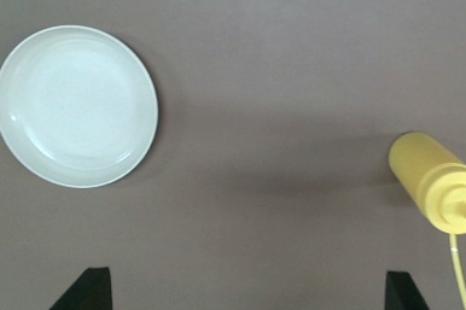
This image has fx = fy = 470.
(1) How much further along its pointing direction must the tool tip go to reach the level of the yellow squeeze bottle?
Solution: About 25.0 cm
